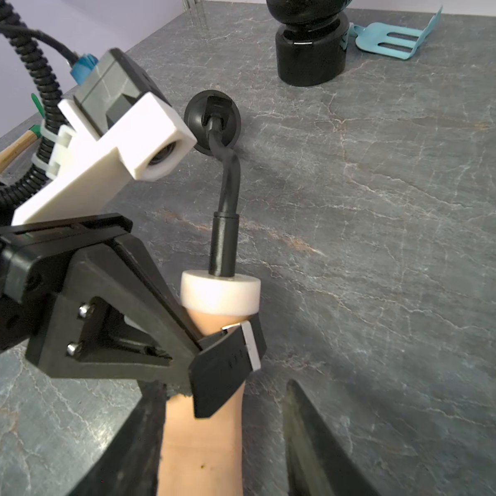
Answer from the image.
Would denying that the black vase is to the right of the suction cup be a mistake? yes
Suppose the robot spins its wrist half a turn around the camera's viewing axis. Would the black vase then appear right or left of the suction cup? left
